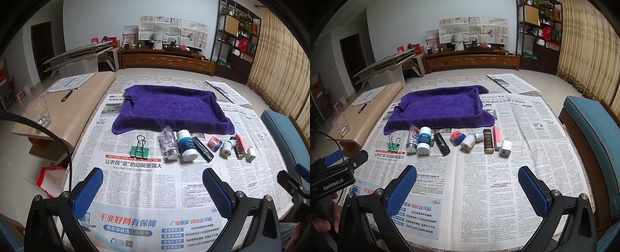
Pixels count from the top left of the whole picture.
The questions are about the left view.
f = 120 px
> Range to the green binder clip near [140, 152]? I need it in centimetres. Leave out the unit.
28.1
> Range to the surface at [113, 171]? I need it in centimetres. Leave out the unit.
24.7
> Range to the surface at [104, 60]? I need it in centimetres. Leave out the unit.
170.2
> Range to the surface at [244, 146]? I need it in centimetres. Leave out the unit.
28.7
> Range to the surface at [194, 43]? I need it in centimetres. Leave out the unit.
162.3
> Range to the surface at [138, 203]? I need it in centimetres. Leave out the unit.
20.4
